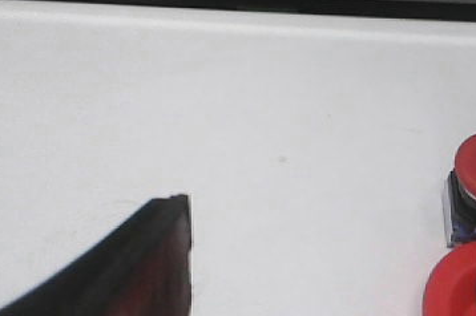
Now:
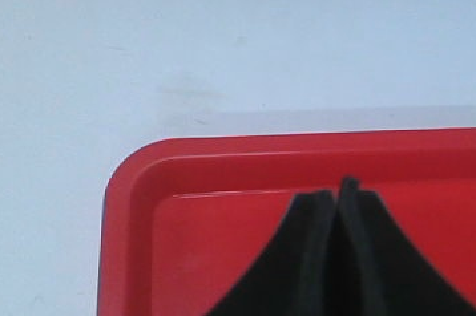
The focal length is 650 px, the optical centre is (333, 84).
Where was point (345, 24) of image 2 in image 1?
out of view
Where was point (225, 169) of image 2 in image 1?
out of view
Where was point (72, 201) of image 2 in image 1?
[378, 294]
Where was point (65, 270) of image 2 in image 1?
out of view
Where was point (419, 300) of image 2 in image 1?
on the gripper
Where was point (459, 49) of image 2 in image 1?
out of view
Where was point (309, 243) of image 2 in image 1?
on the gripper
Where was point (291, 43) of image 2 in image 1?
out of view
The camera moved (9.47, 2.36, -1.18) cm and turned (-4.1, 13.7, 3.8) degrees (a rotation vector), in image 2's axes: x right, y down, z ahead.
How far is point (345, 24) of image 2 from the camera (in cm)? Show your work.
Match in image 1: out of view, so can't triangulate
Estimated depth ≈ 47.4 cm
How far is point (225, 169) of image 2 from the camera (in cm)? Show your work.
Match in image 1: out of view, so can't triangulate
Estimated depth ≈ 37.9 cm
